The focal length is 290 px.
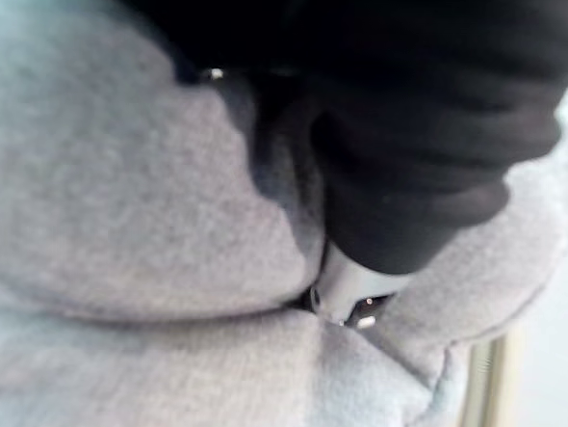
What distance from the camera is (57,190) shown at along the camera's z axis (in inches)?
2.59

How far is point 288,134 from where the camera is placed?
0.07m

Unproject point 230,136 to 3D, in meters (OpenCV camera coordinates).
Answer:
(-0.013, -0.019, 0.073)

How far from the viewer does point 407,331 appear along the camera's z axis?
9.7 cm

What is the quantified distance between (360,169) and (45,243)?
0.07 meters

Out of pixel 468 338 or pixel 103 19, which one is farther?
pixel 468 338

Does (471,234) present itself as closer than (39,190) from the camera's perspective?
No

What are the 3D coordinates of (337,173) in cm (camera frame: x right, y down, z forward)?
(1.3, -0.9, 6.8)

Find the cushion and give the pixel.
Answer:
(129,220)

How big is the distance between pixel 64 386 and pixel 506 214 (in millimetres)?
126

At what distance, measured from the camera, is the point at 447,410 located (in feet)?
0.34

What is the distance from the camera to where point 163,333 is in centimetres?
8.4

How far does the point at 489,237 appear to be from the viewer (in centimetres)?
8.5

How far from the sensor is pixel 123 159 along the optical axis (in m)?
0.08

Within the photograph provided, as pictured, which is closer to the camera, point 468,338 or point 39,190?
point 39,190

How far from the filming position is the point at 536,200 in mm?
83

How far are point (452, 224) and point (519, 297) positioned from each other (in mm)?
52

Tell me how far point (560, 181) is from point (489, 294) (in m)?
0.04
